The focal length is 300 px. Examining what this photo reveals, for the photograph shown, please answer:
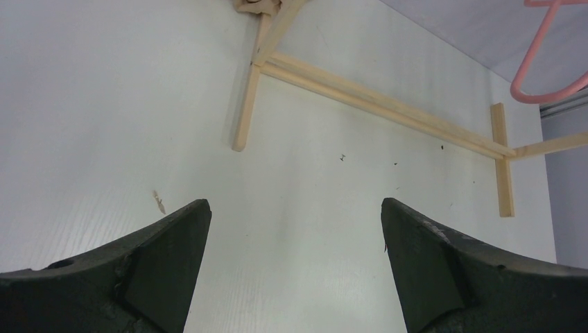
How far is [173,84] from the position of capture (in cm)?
39.6

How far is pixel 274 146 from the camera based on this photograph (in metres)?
0.442

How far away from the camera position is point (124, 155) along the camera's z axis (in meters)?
0.351

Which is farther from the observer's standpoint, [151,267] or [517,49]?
[517,49]

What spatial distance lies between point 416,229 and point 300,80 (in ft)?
1.316

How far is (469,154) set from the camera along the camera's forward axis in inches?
25.42

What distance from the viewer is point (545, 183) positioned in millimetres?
761

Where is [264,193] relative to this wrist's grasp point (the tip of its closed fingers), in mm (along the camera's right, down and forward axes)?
(-46, 18, 270)

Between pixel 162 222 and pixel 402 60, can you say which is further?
pixel 402 60

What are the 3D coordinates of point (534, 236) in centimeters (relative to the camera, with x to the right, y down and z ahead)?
(55.0, 16.0, 69.0)

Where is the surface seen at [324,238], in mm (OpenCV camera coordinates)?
(38, 105, 445)

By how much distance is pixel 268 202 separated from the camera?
41.9 centimetres

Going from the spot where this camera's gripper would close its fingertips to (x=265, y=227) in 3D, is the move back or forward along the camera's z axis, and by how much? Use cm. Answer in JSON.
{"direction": "forward", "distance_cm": 25.9}

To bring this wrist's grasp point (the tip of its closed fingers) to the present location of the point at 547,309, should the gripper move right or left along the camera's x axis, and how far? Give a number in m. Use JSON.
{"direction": "right", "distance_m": 0.046}

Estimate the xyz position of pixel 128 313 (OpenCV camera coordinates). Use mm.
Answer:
(-44, 38, 77)

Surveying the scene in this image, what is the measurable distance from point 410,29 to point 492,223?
1.483 ft

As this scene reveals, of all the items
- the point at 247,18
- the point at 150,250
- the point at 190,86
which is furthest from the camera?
the point at 247,18

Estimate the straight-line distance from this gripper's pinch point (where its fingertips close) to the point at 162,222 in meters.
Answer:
0.062

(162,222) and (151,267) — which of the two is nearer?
(151,267)

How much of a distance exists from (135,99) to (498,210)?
719 mm

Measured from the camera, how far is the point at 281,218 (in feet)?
1.385

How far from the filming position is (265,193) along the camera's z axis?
0.420 metres

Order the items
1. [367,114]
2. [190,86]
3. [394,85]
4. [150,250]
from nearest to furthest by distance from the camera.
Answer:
[150,250], [190,86], [367,114], [394,85]

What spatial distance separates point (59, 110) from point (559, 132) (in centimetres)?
109.7

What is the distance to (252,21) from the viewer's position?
47.3cm

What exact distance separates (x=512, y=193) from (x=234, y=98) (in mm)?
621

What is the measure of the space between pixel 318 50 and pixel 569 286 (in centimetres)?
52.3
